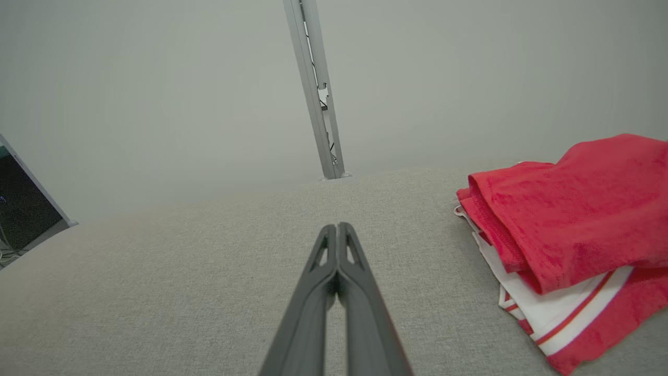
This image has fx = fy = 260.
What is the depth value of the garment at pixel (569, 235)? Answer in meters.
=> Around 0.196 meters.
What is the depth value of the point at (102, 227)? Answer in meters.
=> Around 0.523 meters.
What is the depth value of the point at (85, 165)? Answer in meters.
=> Around 0.824 meters.
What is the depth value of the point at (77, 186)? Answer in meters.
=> Around 0.867 meters.
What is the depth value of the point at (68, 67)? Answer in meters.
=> Around 0.665 meters.
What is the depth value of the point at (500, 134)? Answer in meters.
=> Around 0.715 meters.
